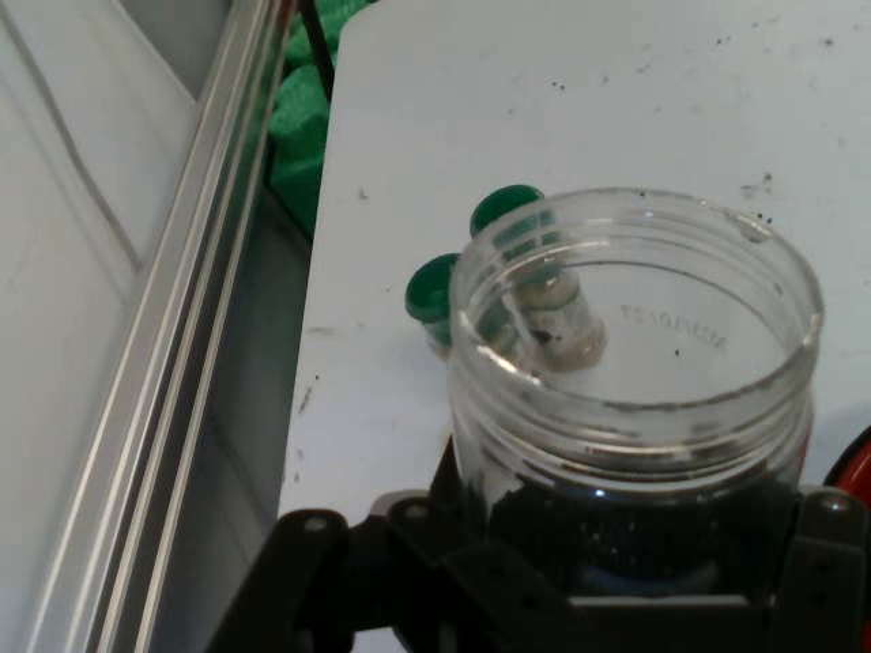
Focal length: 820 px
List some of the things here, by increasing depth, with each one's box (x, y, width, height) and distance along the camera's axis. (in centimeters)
- red and black object: [825, 427, 46, 226]; 27.2 cm
- green capped vial: [406, 253, 53, 105]; 35.0 cm

